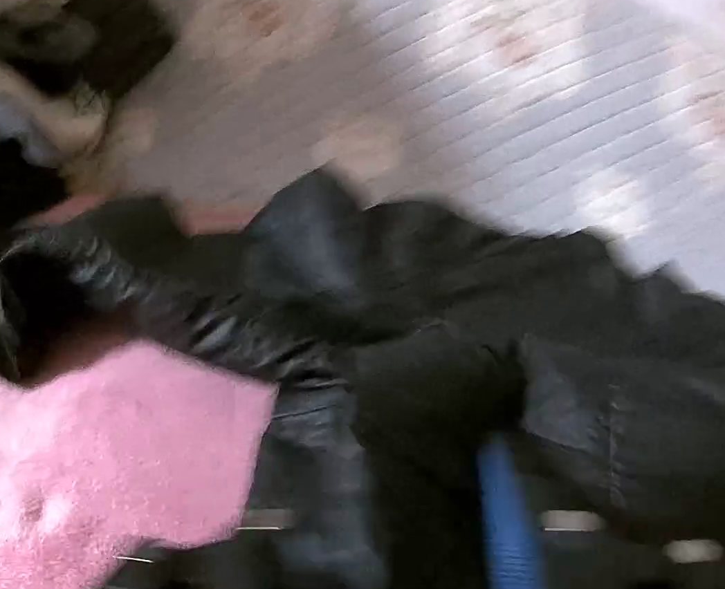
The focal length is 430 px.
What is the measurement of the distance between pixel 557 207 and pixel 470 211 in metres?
0.098

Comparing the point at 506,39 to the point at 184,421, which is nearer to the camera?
the point at 184,421

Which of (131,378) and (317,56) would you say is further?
(317,56)

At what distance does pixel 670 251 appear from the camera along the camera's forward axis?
41.0cm

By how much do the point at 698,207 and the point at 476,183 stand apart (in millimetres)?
295

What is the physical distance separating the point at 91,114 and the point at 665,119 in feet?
2.187

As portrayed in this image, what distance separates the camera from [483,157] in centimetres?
42.9

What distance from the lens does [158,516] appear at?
0.123 m

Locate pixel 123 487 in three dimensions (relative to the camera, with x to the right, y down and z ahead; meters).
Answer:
(-0.092, 0.069, 0.129)

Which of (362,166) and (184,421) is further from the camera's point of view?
(362,166)

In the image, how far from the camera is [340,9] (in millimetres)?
409

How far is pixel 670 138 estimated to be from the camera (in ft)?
1.284

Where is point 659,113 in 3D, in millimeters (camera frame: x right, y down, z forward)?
(345, -229, 387)

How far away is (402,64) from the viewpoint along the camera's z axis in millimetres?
421

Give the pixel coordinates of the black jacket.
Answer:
(658, 408)

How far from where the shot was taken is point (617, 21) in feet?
1.194

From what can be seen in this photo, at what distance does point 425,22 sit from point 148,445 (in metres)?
0.472

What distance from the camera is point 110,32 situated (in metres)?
0.381
